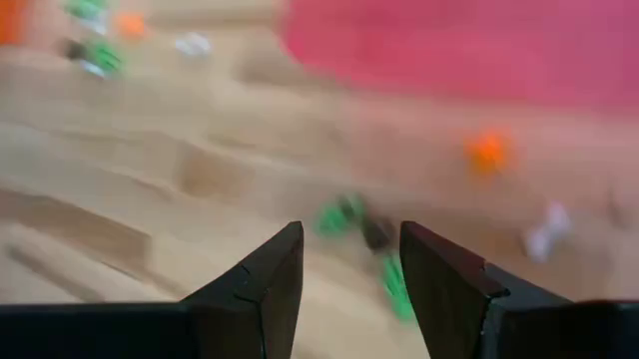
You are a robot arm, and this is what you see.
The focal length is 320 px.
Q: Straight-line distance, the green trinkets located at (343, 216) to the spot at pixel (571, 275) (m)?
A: 0.120
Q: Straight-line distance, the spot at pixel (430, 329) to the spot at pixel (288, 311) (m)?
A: 0.037
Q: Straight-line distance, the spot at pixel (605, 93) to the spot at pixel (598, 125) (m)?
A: 0.015
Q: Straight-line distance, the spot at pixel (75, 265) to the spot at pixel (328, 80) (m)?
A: 0.313
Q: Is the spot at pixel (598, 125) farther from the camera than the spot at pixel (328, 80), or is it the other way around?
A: spot at pixel (328, 80)
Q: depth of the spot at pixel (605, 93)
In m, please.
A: 0.152
